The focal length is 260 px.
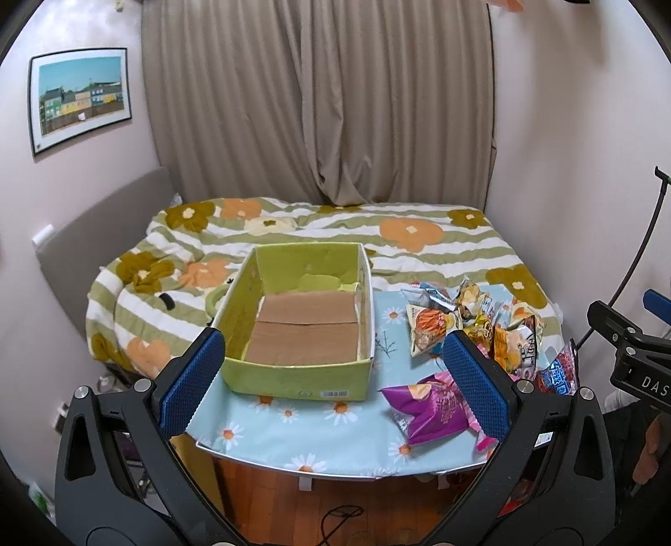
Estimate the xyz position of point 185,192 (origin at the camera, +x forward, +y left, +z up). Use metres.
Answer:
(1.539, 1.036, 0.461)

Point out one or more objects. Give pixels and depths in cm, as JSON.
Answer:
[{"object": "blue daisy cloth", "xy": [318, 429], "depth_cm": 34.4}, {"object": "purple bag", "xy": [432, 409], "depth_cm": 27.3}, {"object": "empty yellow-green cardboard box", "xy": [301, 380], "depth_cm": 34.6}, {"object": "green-striped flower quilt", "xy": [336, 234], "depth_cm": 119.4}]

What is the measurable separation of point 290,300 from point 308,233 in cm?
67.7

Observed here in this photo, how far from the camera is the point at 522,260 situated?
1.092 meters

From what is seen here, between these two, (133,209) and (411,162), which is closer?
(133,209)

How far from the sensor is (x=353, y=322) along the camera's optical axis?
530 millimetres

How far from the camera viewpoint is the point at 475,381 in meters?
0.080

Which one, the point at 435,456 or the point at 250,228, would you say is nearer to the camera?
the point at 435,456

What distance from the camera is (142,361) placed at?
28.01 inches

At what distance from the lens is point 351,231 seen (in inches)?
47.67

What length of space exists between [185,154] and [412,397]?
177.8 centimetres

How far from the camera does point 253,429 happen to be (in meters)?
0.340

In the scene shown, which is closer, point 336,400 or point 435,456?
point 435,456

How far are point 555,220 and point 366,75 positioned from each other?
3.965 ft

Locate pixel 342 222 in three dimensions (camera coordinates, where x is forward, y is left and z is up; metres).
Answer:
(1.260, -0.038, 0.177)

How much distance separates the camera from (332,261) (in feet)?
1.940

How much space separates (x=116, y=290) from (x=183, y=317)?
0.335 m

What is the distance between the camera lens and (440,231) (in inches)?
44.99
